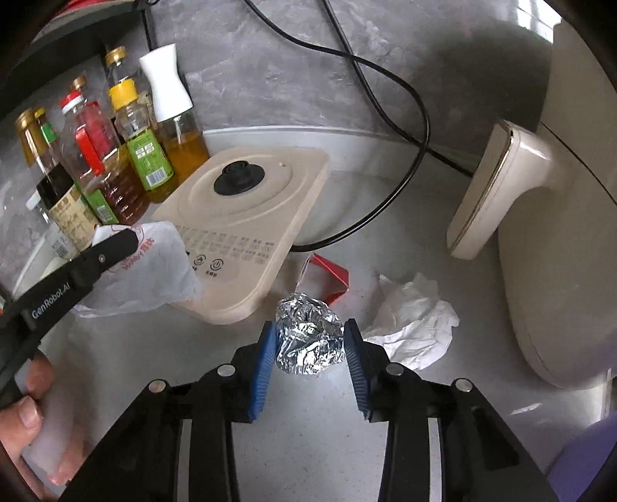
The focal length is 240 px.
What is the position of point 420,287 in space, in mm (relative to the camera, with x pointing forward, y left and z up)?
(153, -79, -16)

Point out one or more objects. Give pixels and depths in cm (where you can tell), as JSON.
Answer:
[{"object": "crumpled foil ball", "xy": [308, 336], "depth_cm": 11.7}, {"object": "cream air fryer", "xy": [559, 231]}, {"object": "red wrapper", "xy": [327, 274]}, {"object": "crumpled white tissue", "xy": [412, 328], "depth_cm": 12.5}, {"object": "black cable", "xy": [369, 94]}]

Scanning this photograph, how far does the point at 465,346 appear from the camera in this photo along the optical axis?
0.446 ft

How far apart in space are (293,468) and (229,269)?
14.0cm

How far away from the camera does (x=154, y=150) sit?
0.232 metres

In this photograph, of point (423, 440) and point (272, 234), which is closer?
point (423, 440)

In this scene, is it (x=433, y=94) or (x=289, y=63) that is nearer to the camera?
(x=433, y=94)

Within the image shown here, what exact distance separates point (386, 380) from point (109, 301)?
156 mm

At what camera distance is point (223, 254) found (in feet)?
0.562

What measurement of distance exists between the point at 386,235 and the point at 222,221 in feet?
0.478

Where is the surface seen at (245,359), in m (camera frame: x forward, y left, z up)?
(0.085, 0.025, -0.037)

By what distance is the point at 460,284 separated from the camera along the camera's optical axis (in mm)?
166

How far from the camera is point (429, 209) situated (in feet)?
0.731

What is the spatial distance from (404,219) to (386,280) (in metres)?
0.081

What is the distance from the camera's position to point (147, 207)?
10.96 inches

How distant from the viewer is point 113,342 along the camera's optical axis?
157mm

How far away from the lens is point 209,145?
1.000ft
